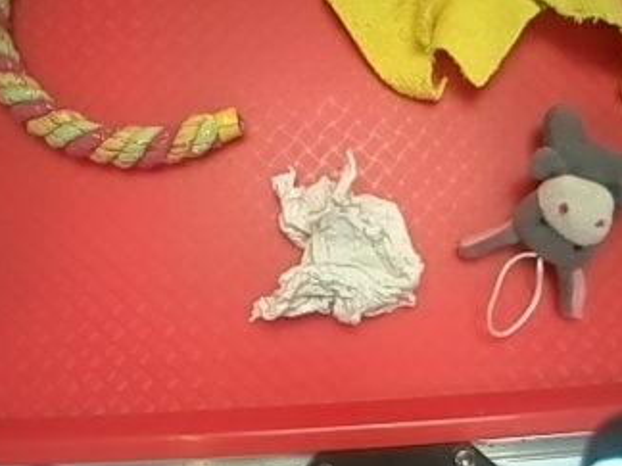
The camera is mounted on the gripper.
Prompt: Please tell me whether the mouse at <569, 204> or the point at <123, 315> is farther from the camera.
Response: The more distant is the point at <123, 315>.

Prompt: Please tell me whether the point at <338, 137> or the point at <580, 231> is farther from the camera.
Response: The more distant is the point at <338, 137>.

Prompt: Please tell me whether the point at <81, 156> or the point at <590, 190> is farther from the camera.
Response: The more distant is the point at <81, 156>.

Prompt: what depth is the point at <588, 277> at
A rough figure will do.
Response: Roughly 28 centimetres.

